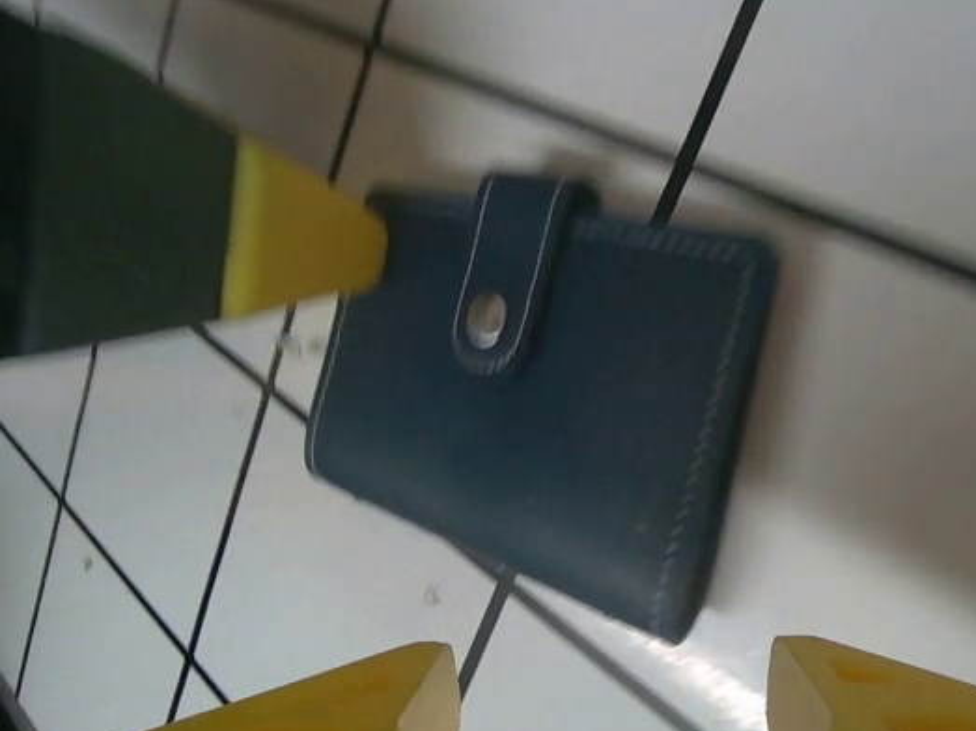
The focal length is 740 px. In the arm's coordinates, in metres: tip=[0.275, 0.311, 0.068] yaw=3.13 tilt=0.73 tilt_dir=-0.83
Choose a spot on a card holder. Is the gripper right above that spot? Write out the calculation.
Card holder: at (562, 420)
Where the gripper would land: (760, 598)
Gap right in the picture ≈ -0.034 m
Gap up in the picture ≈ 0.035 m
Picture right, in the arm's axes = (cos(yaw), sin(yaw)) = (cos(3.13), sin(3.13)) = (-1.000, 0.012)
Picture up, in the arm's axes = (-sin(yaw), cos(yaw)) = (-0.012, -1.000)
Move = gap right × picture right + gap up × picture up = -0.034 × (-1.000, 0.012) + 0.035 × (-0.012, -1.000) = (0.034, -0.035) m
New position = tip + move = (0.275, 0.311) + (0.034, -0.035) = (0.309, 0.276) m
Length of the move = √(0.034² + (-0.035)²) = 0.049 m
Lined up (within 0.02 m)? 0.049 ≥ 0.02, so no
